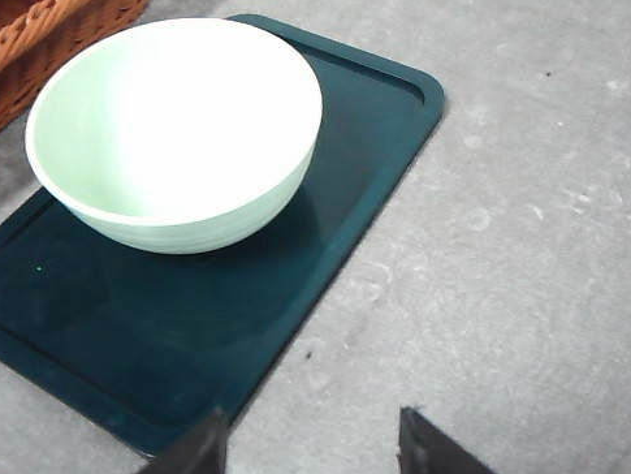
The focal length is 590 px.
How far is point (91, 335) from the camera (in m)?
0.28
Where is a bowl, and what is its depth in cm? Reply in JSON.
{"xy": [171, 136], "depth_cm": 31.7}
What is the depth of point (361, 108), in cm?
34.9
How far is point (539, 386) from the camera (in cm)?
26.1
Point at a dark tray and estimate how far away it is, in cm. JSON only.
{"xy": [145, 340], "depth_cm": 27.3}
